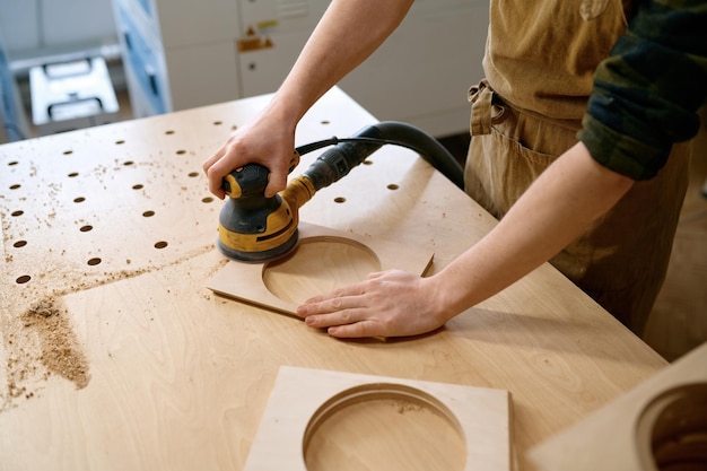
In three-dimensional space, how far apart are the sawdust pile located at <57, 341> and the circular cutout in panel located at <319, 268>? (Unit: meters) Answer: 0.38 meters
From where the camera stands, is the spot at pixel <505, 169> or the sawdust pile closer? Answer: the sawdust pile
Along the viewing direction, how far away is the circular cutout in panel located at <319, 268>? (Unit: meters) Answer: 1.47 meters
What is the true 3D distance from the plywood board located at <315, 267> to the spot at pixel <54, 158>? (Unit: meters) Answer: 0.54 meters
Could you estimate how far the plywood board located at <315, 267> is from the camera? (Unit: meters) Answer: 1.47 meters
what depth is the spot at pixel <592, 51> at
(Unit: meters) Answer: 1.33 meters
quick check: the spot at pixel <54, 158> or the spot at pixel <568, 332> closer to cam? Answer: the spot at pixel <568, 332>
